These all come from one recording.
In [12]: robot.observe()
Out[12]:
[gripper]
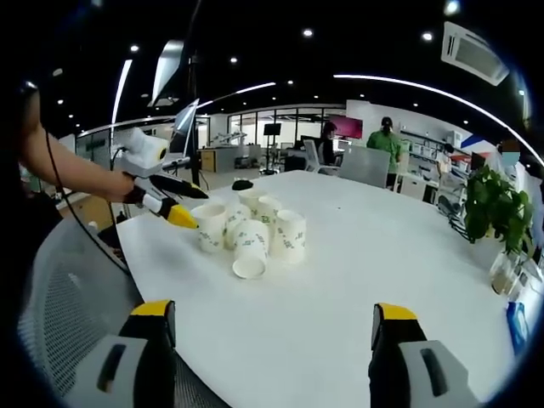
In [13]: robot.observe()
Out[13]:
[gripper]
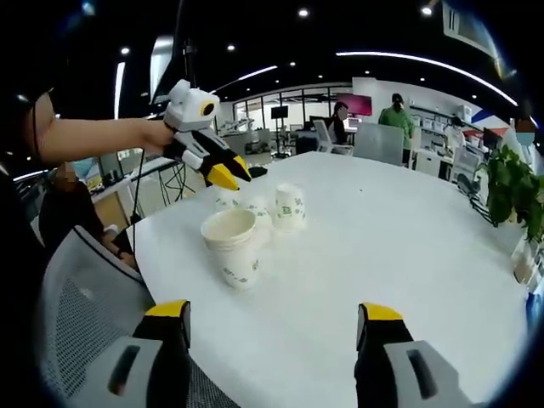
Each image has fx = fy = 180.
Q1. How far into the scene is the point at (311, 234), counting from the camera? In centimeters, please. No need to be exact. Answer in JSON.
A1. {"value_cm": 36}

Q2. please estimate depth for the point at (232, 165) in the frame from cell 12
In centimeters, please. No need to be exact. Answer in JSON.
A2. {"value_cm": 492}

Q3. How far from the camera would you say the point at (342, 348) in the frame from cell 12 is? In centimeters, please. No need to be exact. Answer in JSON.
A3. {"value_cm": 17}

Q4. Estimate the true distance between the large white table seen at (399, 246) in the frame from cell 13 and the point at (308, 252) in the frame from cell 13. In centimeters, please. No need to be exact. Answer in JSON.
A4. {"value_cm": 19}

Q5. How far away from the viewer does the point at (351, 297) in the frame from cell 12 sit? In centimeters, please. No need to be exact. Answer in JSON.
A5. {"value_cm": 25}

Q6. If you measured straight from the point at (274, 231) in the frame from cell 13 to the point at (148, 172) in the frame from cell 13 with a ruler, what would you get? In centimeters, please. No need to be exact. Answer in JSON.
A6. {"value_cm": 48}

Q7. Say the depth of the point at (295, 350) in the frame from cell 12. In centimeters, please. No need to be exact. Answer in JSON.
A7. {"value_cm": 17}

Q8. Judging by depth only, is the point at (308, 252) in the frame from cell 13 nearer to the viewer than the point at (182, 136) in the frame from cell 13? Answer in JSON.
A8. {"value": false}

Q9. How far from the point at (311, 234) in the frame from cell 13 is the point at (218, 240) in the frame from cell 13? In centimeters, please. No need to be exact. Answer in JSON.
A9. {"value_cm": 21}

